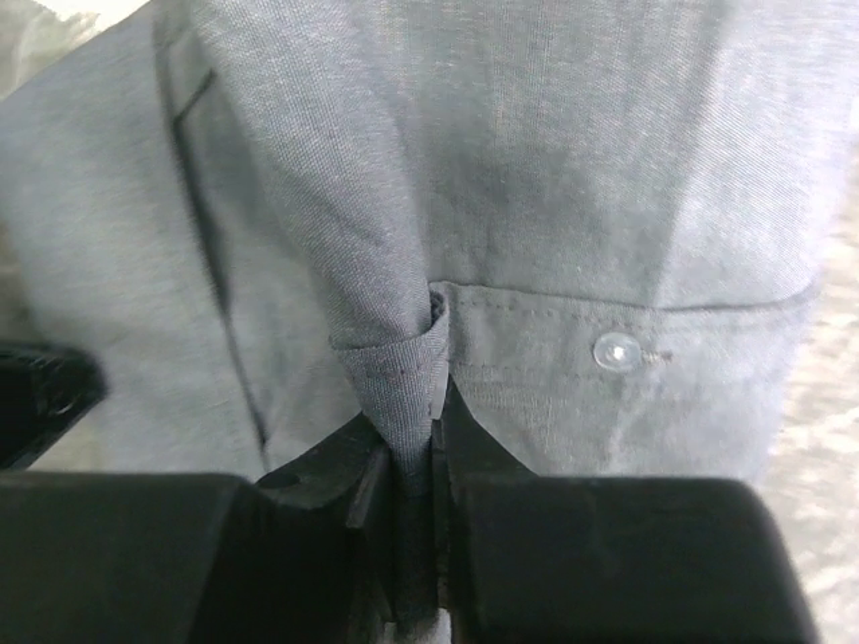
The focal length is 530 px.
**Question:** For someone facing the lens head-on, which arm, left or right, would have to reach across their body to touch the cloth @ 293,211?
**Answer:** Left.

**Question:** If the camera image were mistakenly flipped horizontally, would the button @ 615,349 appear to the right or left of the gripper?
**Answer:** Left.

